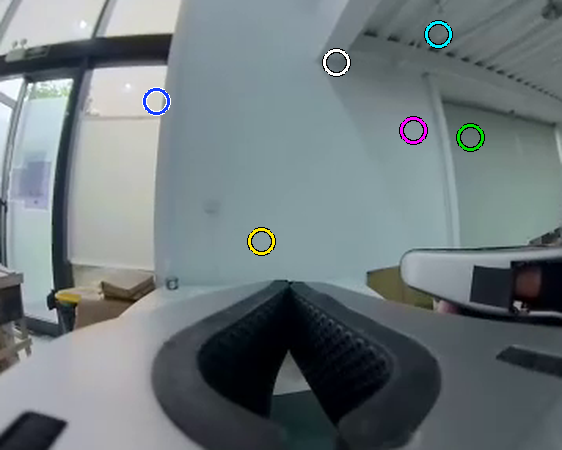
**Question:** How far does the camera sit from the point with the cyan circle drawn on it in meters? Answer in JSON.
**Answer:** {"answer_m": 1.39}

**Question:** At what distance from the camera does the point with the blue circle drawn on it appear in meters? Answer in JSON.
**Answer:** {"answer_m": 1.67}

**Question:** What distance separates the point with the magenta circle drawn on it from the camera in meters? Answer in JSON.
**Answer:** {"answer_m": 1.77}

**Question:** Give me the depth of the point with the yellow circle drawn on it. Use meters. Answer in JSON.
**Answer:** {"answer_m": 1.58}

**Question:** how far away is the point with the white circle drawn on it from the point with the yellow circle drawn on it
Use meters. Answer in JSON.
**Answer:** {"answer_m": 1.53}

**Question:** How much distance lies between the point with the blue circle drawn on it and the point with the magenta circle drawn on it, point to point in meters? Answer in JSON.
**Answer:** {"answer_m": 2.24}

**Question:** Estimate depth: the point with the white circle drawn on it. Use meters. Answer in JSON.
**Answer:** {"answer_m": 1.59}

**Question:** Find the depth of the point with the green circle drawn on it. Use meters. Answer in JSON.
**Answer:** {"answer_m": 2.15}

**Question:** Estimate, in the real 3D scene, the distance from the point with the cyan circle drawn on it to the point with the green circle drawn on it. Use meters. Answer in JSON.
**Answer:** {"answer_m": 1.29}

